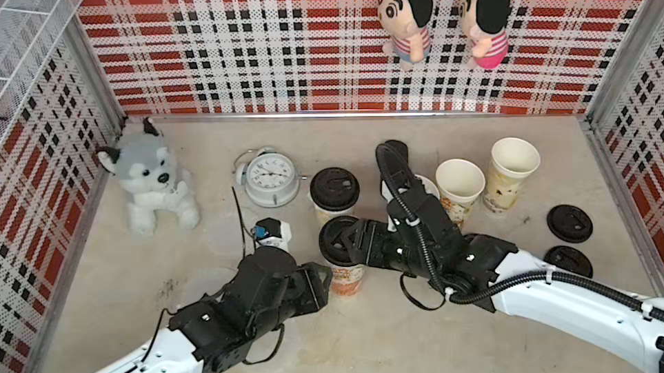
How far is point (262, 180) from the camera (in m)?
1.067
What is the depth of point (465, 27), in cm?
95.8
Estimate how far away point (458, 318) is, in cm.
90.9
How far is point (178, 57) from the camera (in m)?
1.153
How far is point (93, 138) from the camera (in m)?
1.183
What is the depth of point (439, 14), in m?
1.074
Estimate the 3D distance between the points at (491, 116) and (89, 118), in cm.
96.7
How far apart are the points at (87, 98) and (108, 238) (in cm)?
34.5
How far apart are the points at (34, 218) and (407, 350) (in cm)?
72.6
